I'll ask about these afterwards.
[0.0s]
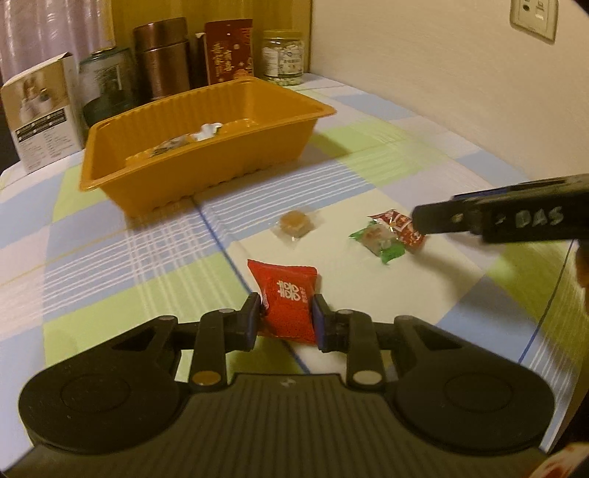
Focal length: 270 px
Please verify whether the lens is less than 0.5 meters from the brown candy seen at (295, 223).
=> yes
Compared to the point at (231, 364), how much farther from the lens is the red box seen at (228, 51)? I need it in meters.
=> 0.312 meters
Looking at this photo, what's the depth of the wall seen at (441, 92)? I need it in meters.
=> 0.419 meters
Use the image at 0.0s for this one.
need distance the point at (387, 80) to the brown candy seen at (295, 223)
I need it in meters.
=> 0.483 meters
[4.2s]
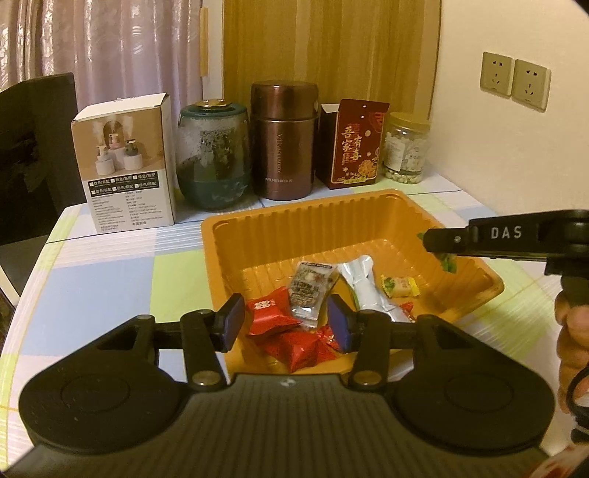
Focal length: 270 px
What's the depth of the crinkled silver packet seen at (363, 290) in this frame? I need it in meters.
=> 0.270 meters
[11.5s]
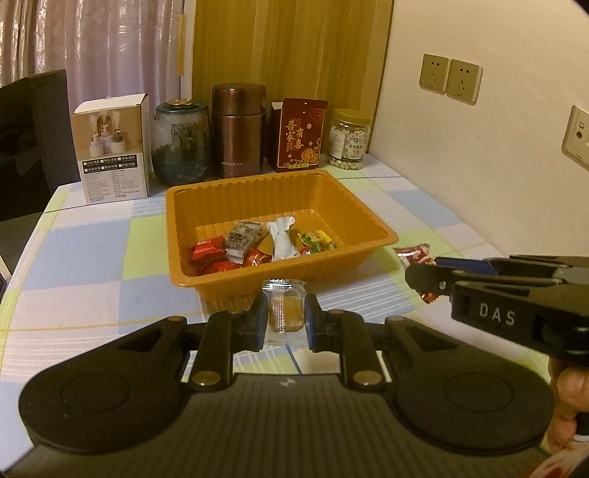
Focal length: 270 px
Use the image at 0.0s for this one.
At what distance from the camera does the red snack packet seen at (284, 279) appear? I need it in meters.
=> 0.156 meters
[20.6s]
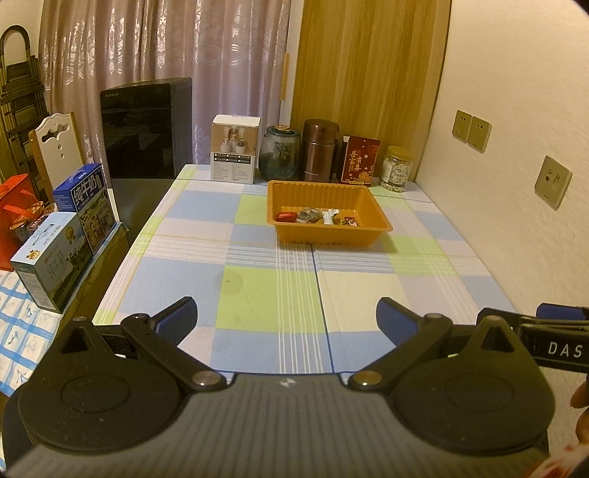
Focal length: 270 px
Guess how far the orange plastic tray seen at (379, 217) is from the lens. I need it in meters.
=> 0.624 meters
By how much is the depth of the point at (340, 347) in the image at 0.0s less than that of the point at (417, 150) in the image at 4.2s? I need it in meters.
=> 0.409 meters
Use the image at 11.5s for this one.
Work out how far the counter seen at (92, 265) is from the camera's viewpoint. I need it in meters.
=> 0.320 meters
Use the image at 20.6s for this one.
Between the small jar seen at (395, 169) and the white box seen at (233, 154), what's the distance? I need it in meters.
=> 0.522 meters
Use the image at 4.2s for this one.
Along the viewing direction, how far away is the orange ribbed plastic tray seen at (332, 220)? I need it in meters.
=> 0.347 meters
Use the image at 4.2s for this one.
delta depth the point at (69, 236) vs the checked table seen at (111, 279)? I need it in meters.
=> 0.061 meters
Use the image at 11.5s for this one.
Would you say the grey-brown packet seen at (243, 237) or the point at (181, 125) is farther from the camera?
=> the point at (181, 125)
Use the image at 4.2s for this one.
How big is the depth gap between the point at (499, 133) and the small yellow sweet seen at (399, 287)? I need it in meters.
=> 0.131 meters
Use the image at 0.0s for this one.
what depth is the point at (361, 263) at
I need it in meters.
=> 0.214 meters
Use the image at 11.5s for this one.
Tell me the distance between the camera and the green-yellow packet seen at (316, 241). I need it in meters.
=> 0.399 meters
